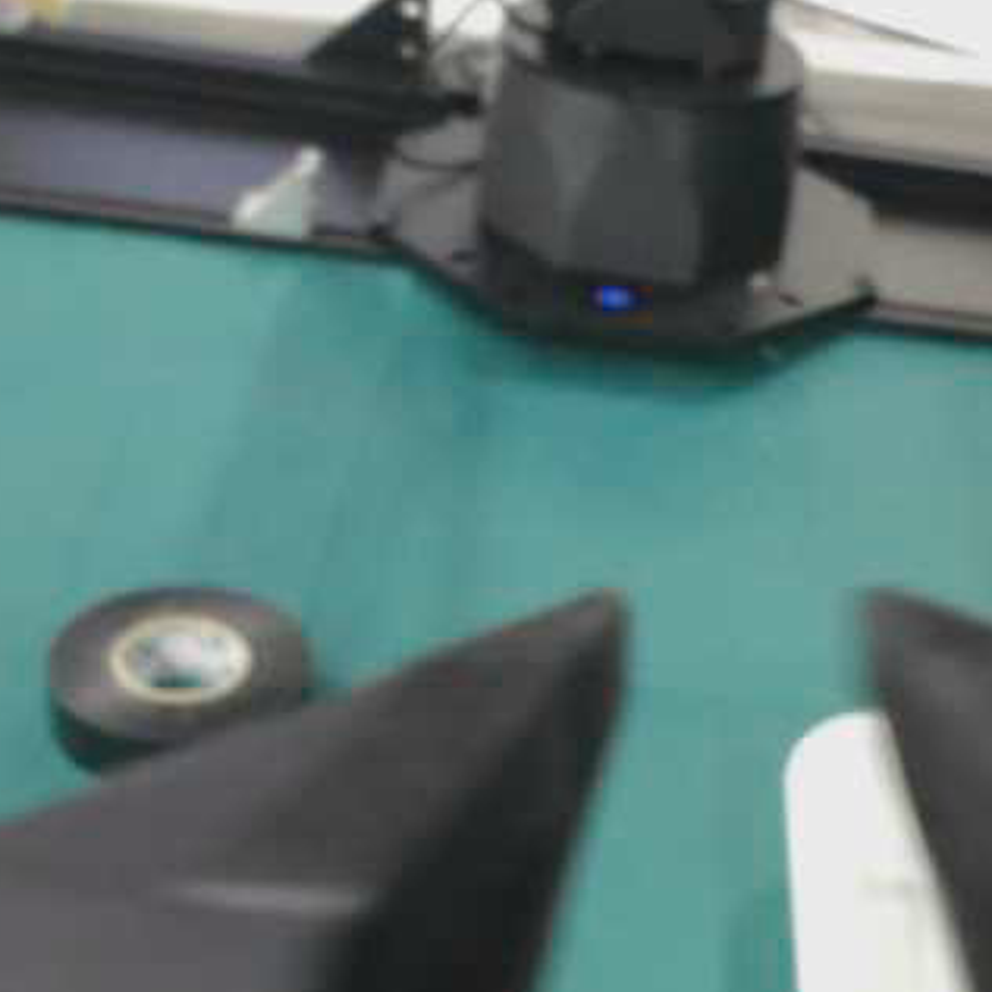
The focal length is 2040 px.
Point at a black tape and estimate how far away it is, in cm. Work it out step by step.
Pixel: (177, 670)
Edges: (48, 704), (298, 619)
Apparent size = sqrt((298 - 48)^2 + (704 - 619)^2) = 264 px
Physical size ≈ 7.3 cm
Distance from the camera = focal length * physical size / apparent size = 2040 * 7.3 / 264 = 56.4 cm
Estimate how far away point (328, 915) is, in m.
0.088
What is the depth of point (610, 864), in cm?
53.5
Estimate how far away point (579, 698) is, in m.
0.145
